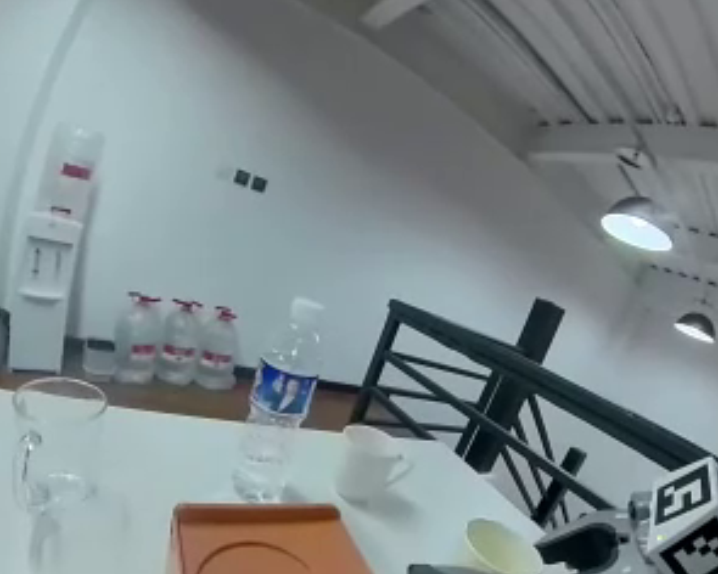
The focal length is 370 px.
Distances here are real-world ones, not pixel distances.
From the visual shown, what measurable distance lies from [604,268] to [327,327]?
12.235 ft

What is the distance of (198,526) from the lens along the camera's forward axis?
210mm

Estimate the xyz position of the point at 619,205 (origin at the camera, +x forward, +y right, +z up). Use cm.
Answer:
(206.4, 159.9, 60.1)

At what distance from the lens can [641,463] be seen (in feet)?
10.589

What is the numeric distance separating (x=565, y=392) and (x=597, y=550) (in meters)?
0.660

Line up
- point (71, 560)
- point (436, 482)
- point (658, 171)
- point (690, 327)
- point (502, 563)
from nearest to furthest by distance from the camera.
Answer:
point (71, 560) → point (502, 563) → point (436, 482) → point (658, 171) → point (690, 327)

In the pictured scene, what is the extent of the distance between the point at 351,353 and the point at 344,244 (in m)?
0.880

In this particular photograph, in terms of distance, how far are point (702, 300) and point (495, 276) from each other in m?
3.335

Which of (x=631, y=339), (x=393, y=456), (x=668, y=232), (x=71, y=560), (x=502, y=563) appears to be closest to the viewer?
(x=71, y=560)

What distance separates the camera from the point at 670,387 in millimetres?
3836

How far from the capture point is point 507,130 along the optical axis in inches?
127.50

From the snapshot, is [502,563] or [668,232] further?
[668,232]

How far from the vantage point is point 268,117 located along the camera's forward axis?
2476 mm

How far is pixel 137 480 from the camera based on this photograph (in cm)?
32.1

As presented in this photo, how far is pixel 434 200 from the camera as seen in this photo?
3086 millimetres

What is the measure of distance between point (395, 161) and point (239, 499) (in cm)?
283.8

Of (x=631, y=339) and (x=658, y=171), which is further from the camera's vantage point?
(x=631, y=339)

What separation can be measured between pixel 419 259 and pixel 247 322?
1475mm

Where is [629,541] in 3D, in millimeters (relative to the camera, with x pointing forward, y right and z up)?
(218, 238, -208)

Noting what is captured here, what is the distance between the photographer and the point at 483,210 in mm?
3304

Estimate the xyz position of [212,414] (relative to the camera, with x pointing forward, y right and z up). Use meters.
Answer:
(2.015, -0.876, -0.712)

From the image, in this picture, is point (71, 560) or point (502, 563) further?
point (502, 563)

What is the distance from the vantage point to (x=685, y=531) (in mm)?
158
